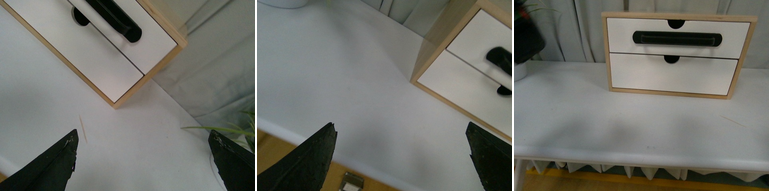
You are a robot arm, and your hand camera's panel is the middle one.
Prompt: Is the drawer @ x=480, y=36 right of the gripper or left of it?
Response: right

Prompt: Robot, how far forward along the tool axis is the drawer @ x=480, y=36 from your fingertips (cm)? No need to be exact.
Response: around 20 cm

